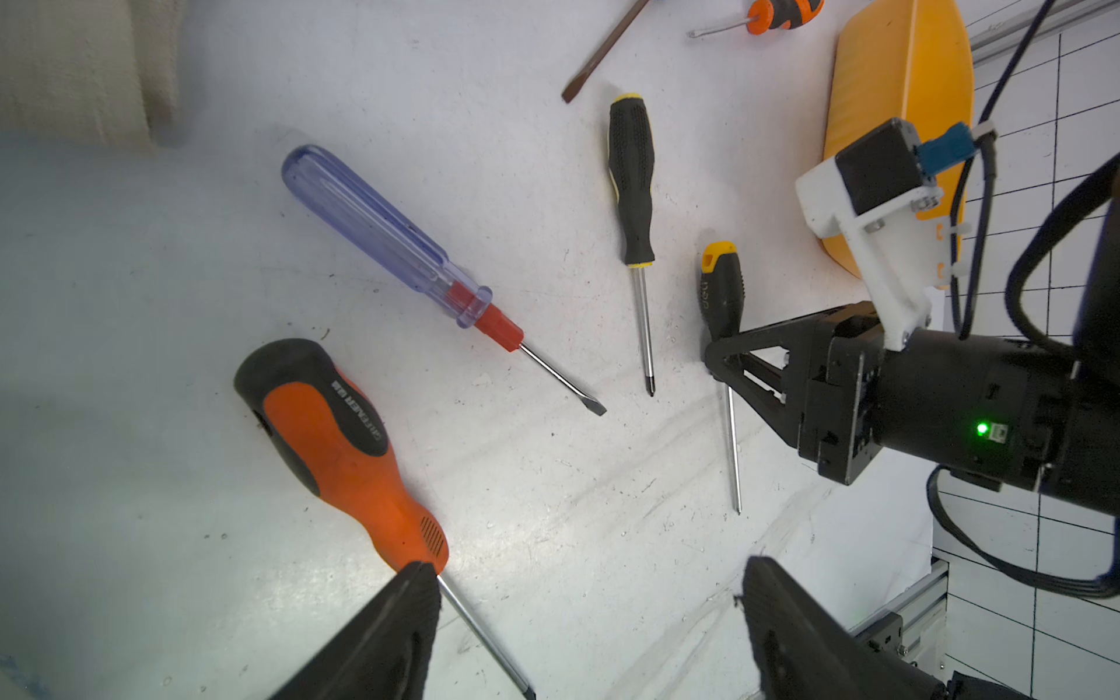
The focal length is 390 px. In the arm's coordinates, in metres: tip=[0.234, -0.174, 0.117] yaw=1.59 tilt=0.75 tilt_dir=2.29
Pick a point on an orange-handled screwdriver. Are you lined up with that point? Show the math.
Orange-handled screwdriver: at (317, 416)
Going straight down, the gripper lands at: (445, 468)
Offset right in the picture ≈ -0.049 m
Offset up in the picture ≈ 0.030 m
Picture right, in the arm's axes = (cos(yaw), sin(yaw)) = (cos(1.59), sin(1.59)) = (-0.019, 1.000)
Picture up, in the arm's axes = (-sin(yaw), cos(yaw)) = (-1.000, -0.019)
Move = offset right × picture right + offset up × picture up = -0.049 × (-0.019, 1.000) + 0.030 × (-1.000, -0.019) = (-0.029, -0.050) m
Goal = tip + move = (0.234, -0.174) + (-0.029, -0.050) = (0.205, -0.224) m
Distance to move = √((-0.029)² + (-0.050)²) = 0.058 m
Lined up (within 0.02 m)? 0.058 ≥ 0.02, so no
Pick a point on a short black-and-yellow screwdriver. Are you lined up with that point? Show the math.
Short black-and-yellow screwdriver: at (627, 137)
Going straight down, the gripper lands at: (445, 468)
Offset right in the picture ≈ 0.087 m
Offset up in the picture ≈ 0.152 m
Picture right, in the arm's axes = (cos(yaw), sin(yaw)) = (cos(1.59), sin(1.59)) = (-0.019, 1.000)
Picture up, in the arm's axes = (-sin(yaw), cos(yaw)) = (-1.000, -0.019)
Move = offset right × picture right + offset up × picture up = 0.087 × (-0.019, 1.000) + 0.152 × (-1.000, -0.019) = (-0.154, 0.084) m
Goal = tip + move = (0.234, -0.174) + (-0.154, 0.084) = (0.080, -0.090) m
Distance to move = √((-0.154)² + 0.084²) = 0.175 m
Lined up (within 0.02 m)? 0.175 ≥ 0.02, so no
